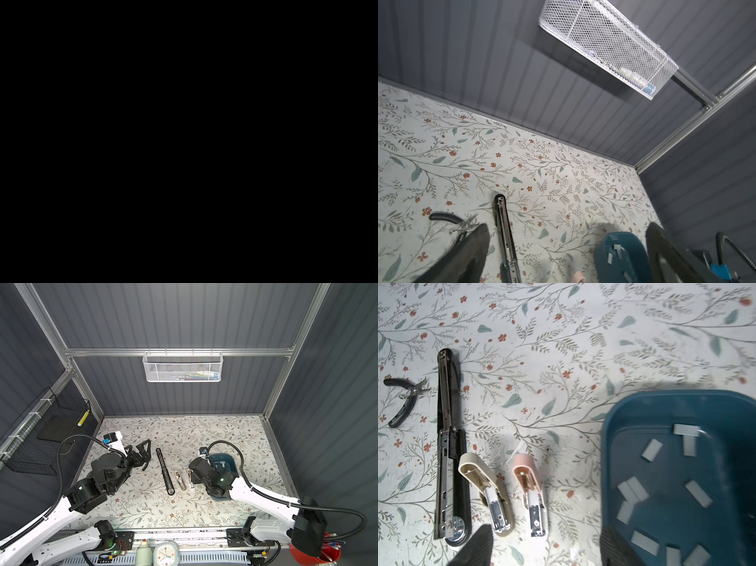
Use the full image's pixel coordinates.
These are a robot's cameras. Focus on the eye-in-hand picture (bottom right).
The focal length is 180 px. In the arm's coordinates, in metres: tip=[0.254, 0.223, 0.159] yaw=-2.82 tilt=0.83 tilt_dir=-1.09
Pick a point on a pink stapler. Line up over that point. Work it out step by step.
Pink stapler: pixel (529, 495)
Going straight down, the gripper lands at: (564, 514)
Offset right in the image ≈ -0.039 m
Offset up in the image ≈ 0.021 m
Image right, in the arm's axes = (cos(yaw), sin(yaw)) = (cos(-2.82), sin(-2.82)) = (-0.949, -0.316)
Image up, in the arm's axes = (-sin(yaw), cos(yaw)) = (0.316, -0.949)
Move = offset right × image right + offset up × image up = -0.039 × (-0.949, -0.316) + 0.021 × (0.316, -0.949) = (0.044, -0.008) m
Target = tip + move = (0.254, 0.223) + (0.044, -0.008) = (0.298, 0.215) m
Distance to move = √(0.044² + (-0.008)²) = 0.045 m
Already lined up (within 0.02 m)? 0.045 ≥ 0.02, so no
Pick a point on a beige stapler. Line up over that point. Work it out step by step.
Beige stapler: pixel (485, 492)
Going straight down, the gripper lands at: (564, 514)
Offset right in the image ≈ -0.099 m
Offset up in the image ≈ 0.026 m
Image right, in the arm's axes = (cos(yaw), sin(yaw)) = (cos(-2.82), sin(-2.82)) = (-0.949, -0.316)
Image up, in the arm's axes = (-sin(yaw), cos(yaw)) = (0.316, -0.949)
Move = offset right × image right + offset up × image up = -0.099 × (-0.949, -0.316) + 0.026 × (0.316, -0.949) = (0.102, 0.007) m
Target = tip + move = (0.254, 0.223) + (0.102, 0.007) = (0.356, 0.230) m
Distance to move = √(0.102² + 0.007²) = 0.102 m
Already lined up (within 0.02 m)? 0.102 ≥ 0.02, so no
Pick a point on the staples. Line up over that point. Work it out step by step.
Staples: pixel (698, 493)
Going straight down, the gripper lands at: (564, 514)
Offset right in the image ≈ 0.157 m
Offset up in the image ≈ 0.022 m
Image right, in the arm's axes = (cos(yaw), sin(yaw)) = (cos(-2.82), sin(-2.82)) = (-0.949, -0.316)
Image up, in the arm's axes = (-sin(yaw), cos(yaw)) = (0.316, -0.949)
Move = offset right × image right + offset up × image up = 0.157 × (-0.949, -0.316) + 0.022 × (0.316, -0.949) = (-0.142, -0.070) m
Target = tip + move = (0.254, 0.223) + (-0.142, -0.070) = (0.112, 0.153) m
Distance to move = √((-0.142)² + (-0.070)²) = 0.158 m
Already lined up (within 0.02 m)? 0.158 ≥ 0.02, so no
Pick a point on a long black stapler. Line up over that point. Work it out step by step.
Long black stapler: pixel (447, 448)
Going straight down, the gripper lands at: (564, 514)
Offset right in the image ≈ -0.157 m
Offset up in the image ≈ 0.082 m
Image right, in the arm's axes = (cos(yaw), sin(yaw)) = (cos(-2.82), sin(-2.82)) = (-0.949, -0.316)
Image up, in the arm's axes = (-sin(yaw), cos(yaw)) = (0.316, -0.949)
Move = offset right × image right + offset up × image up = -0.157 × (-0.949, -0.316) + 0.082 × (0.316, -0.949) = (0.175, -0.028) m
Target = tip + move = (0.254, 0.223) + (0.175, -0.028) = (0.429, 0.195) m
Distance to move = √(0.175² + (-0.028)²) = 0.177 m
Already lined up (within 0.02 m)? 0.177 ≥ 0.02, so no
